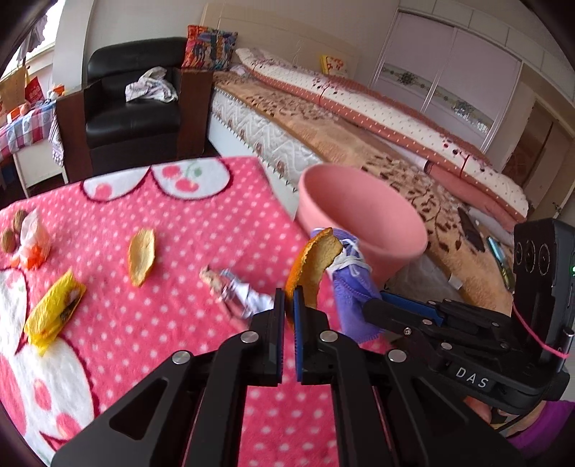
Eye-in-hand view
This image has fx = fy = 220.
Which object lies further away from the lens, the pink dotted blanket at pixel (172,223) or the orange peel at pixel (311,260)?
pink dotted blanket

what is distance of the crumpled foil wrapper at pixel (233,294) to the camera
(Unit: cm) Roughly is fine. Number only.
18

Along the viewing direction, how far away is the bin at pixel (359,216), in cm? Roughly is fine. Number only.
45

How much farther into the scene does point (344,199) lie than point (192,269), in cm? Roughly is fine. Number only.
23

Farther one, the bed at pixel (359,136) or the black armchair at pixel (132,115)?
black armchair

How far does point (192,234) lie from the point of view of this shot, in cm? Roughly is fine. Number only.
24

